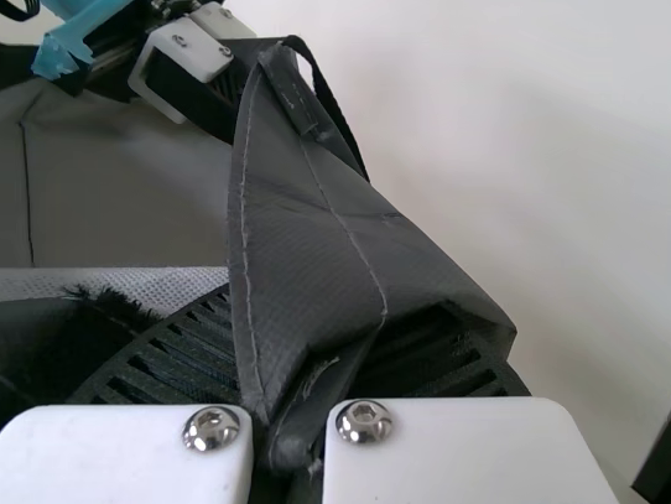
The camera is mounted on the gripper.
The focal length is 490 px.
pixel (x=650, y=437) observed depth (millimeters) ... 332
nearer of pixel (x=650, y=424) and pixel (x=541, y=50) ... pixel (x=541, y=50)
d_depth(pixel (x=432, y=218), pixel (x=381, y=448)) (millimeters) ... 387
3D distance between pixel (x=650, y=437) and pixel (x=456, y=103) (millimeters) ... 275
sensor-to-pixel (x=523, y=233) distance (millimeters) ... 356
pixel (x=456, y=103) depth (millimeters) ... 357
est. distance pixel (x=381, y=448) to pixel (x=541, y=50) (millimeters) ... 282
